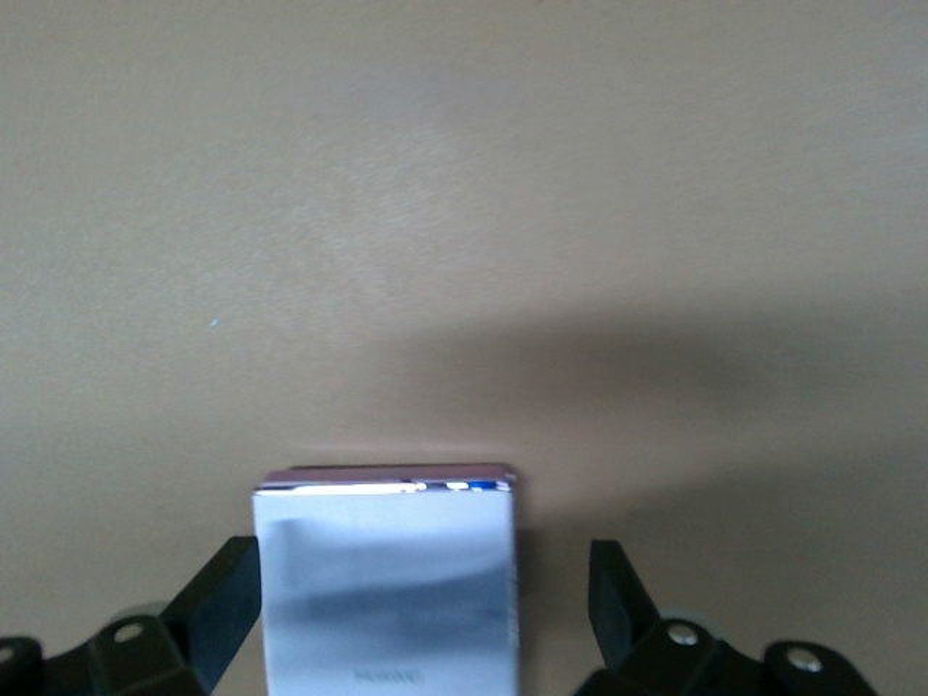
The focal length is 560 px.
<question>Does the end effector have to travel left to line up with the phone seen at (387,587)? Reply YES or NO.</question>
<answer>YES</answer>
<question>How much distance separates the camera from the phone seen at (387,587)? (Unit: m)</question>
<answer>0.156 meters</answer>
